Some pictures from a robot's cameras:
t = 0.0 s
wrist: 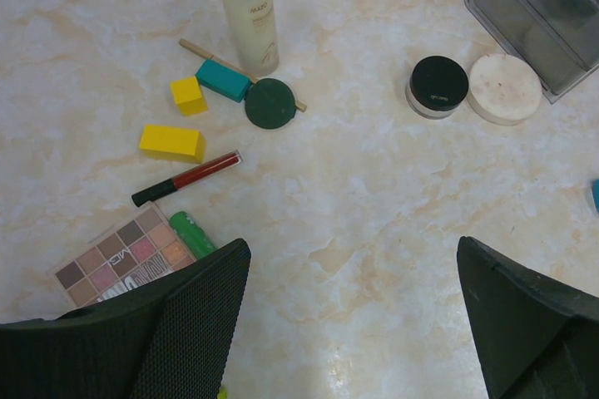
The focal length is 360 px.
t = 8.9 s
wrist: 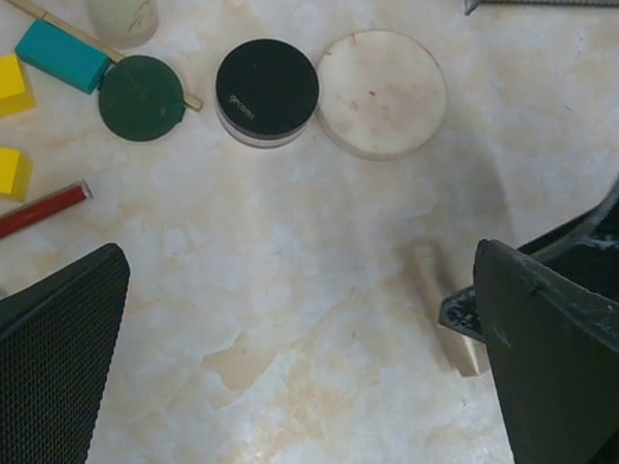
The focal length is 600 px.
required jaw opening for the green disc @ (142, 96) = 5.1 centimetres
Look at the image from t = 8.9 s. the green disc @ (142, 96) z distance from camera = 36.4 centimetres
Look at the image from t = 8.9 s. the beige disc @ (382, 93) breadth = 8.4 centimetres
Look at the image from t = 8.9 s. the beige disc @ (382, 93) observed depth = 38.4 centimetres
